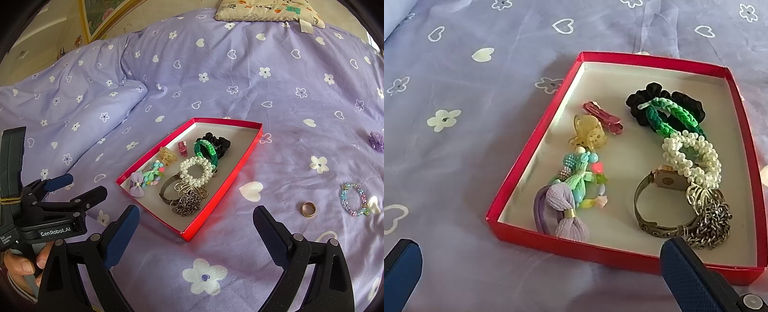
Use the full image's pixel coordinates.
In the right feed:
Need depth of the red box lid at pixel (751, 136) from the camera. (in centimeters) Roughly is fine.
Roughly 26 centimeters from the viewpoint.
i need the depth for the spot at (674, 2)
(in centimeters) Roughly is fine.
I'd estimate 48 centimeters.
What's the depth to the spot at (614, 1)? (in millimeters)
Somewhere near 486 millimeters.
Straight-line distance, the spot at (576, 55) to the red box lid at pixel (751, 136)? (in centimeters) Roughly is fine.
It comes to 28 centimeters.
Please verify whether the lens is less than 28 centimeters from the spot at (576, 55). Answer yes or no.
no
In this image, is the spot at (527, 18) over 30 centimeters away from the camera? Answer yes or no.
yes
